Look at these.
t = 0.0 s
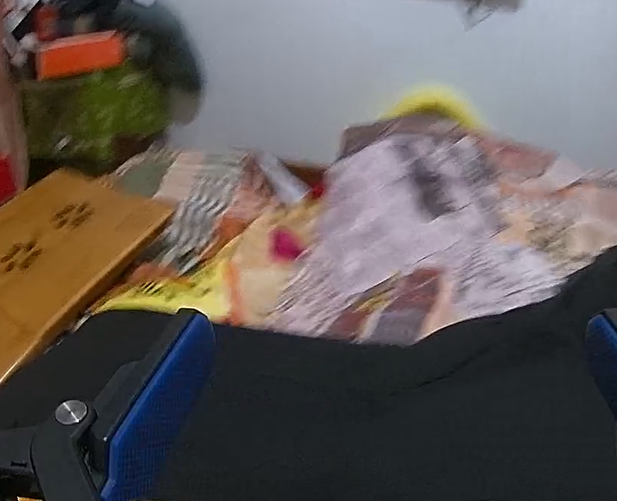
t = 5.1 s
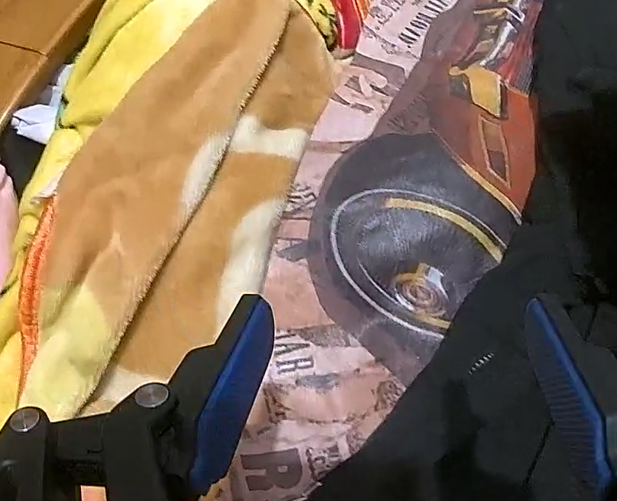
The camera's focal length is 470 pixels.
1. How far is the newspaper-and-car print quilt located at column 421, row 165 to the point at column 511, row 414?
approx. 135 mm
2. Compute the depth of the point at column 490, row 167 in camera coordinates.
approx. 237 mm
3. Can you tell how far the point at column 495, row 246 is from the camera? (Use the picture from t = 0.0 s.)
approx. 601 mm
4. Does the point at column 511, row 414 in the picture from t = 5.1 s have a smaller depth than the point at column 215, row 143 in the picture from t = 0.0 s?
yes
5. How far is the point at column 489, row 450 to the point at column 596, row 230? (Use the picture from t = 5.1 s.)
approx. 113 mm
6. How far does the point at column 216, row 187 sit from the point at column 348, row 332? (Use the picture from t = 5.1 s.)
approx. 93 mm
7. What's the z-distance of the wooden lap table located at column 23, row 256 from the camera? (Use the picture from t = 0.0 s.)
approx. 674 mm
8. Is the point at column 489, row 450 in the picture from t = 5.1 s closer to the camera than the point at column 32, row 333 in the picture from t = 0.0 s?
yes
